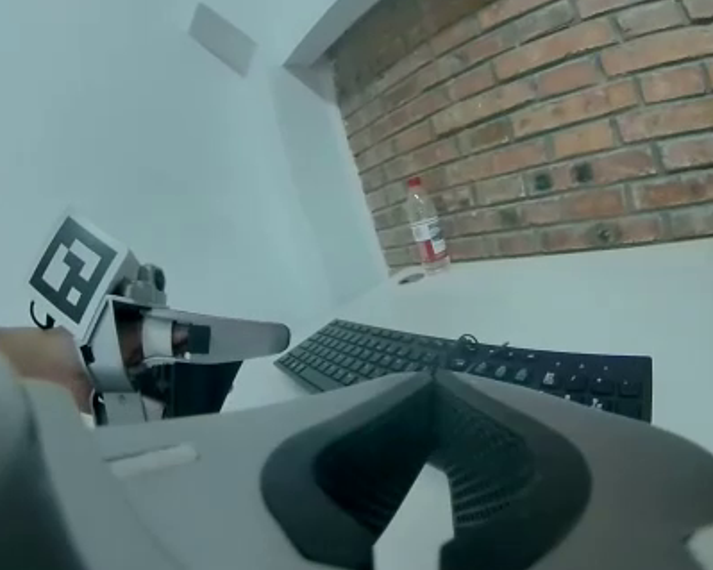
1. How far is the spot at pixel (x=347, y=222) to the spot at pixel (x=629, y=306)? [centimeters] Roughly is fine.
Somewhere around 68 centimeters.
2. Let me know how far beyond the spot at pixel (x=592, y=295) the spot at pixel (x=358, y=79) sits along the viewing direction. [centimeters] Roughly is fine.
Close to 37 centimeters.
3. The spot at pixel (x=347, y=222) or the spot at pixel (x=629, y=306): which one is nearer the camera?
Looks like the spot at pixel (x=629, y=306).
4. Does the spot at pixel (x=415, y=199) appear deeper in the image than the spot at pixel (x=209, y=243)?
no
5. Tell me the distance from the viewpoint to the spot at pixel (x=492, y=52). [centimeters] Roughly is fine.
Looks like 35 centimeters.
6. How far is it from the spot at pixel (x=358, y=79) over to the spot at pixel (x=415, y=199)? [centimeters] Roughly is fine.
I get 41 centimeters.
